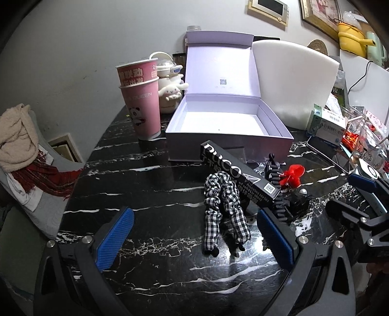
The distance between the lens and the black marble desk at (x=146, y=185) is 0.231m.
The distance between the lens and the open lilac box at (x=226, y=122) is 0.373m.
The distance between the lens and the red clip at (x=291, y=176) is 0.198m.
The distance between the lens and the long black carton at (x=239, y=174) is 0.167m.
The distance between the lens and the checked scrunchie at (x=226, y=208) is 0.152m.
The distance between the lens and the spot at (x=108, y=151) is 0.310m.
